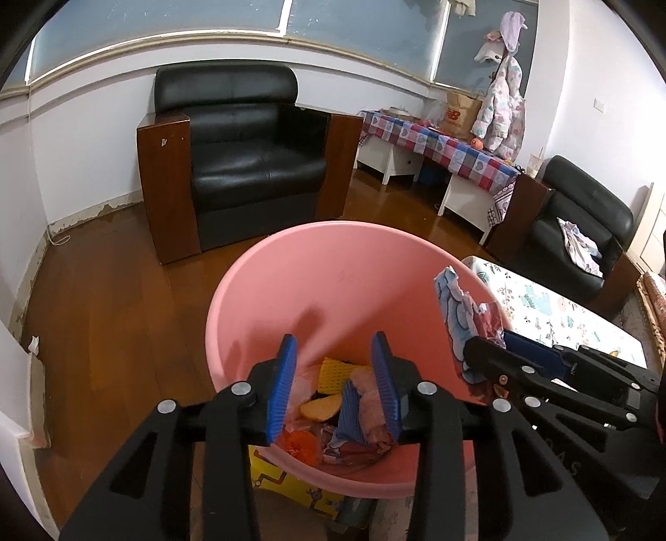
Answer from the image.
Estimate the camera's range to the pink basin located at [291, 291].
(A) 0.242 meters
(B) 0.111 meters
(A)
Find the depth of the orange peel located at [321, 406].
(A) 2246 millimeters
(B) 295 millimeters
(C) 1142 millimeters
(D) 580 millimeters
(B)
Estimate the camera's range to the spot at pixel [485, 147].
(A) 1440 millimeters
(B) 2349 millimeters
(A)
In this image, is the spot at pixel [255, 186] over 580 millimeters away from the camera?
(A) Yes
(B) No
(A)
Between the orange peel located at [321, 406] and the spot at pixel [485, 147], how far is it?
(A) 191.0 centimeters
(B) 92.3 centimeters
(A)
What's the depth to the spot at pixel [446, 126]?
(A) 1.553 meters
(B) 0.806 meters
(A)
